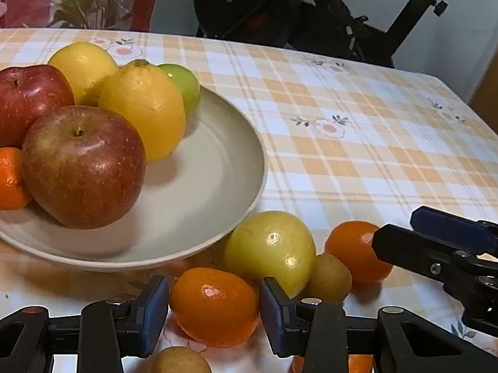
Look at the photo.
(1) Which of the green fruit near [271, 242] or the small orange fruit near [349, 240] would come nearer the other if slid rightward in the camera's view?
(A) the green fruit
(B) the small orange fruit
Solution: A
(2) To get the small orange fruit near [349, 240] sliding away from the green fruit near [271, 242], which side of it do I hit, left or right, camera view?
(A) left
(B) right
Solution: A
